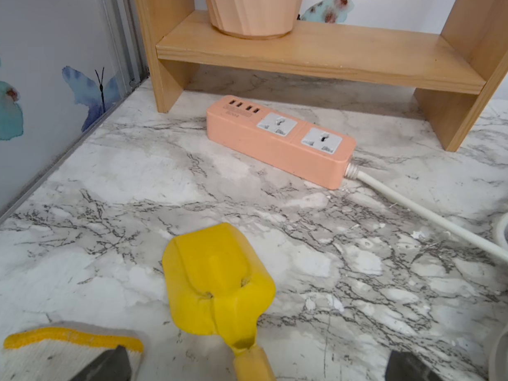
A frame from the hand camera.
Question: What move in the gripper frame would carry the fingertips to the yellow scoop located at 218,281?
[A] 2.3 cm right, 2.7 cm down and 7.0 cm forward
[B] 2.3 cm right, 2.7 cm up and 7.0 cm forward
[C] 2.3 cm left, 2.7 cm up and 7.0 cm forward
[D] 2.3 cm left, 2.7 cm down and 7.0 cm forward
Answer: [D] 2.3 cm left, 2.7 cm down and 7.0 cm forward

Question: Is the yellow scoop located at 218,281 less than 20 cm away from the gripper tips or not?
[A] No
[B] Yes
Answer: [B] Yes

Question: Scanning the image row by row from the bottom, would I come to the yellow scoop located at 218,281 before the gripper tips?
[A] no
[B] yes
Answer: [A] no

